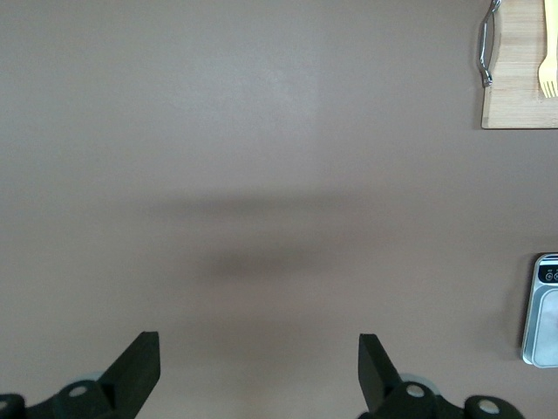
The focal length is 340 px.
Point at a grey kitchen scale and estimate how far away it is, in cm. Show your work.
Position in the image: (541, 323)
Edges: (540, 257), (540, 367)
Size in the image = 367 − 257 = 110 px
Actual size ≈ 19.0 cm
Distance from the camera = focal length × actual size / size in the image = 340 × 19.0 / 110 = 58.7 cm
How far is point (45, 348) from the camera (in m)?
0.54
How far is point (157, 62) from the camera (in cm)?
46.1
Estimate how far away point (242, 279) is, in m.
0.54
